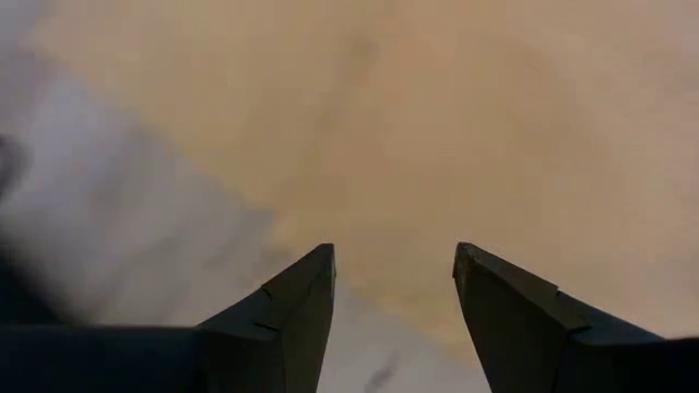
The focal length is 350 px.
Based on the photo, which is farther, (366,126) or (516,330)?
(366,126)

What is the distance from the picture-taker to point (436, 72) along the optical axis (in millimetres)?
149

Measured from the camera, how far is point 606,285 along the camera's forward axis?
13.7cm

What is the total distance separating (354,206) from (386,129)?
0.04m

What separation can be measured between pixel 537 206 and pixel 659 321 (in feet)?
0.20

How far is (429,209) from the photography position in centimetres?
14.9

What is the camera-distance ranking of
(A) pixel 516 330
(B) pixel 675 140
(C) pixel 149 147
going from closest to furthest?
1. (A) pixel 516 330
2. (B) pixel 675 140
3. (C) pixel 149 147

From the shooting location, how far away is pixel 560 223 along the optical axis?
140 mm

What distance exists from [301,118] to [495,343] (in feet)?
0.39

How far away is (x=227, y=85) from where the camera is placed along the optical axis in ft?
0.55

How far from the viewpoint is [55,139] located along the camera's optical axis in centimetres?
18.4

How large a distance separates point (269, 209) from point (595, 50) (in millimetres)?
151

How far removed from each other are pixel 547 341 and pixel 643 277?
0.355 feet

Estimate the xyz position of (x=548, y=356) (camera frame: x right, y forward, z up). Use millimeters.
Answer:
(34, 60, -27)

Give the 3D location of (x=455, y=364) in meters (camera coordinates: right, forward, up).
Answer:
(0.043, 0.147, -0.069)

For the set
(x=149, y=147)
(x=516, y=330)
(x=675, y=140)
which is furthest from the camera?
(x=149, y=147)

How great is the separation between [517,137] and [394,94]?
5.3 centimetres

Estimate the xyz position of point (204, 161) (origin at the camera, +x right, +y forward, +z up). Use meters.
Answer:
(-0.071, 0.168, 0.019)

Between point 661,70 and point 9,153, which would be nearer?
point 661,70

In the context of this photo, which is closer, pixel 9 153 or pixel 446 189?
pixel 446 189

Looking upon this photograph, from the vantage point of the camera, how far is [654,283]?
0.440 ft

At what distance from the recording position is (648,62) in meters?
0.14

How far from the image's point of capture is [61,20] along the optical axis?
183 mm
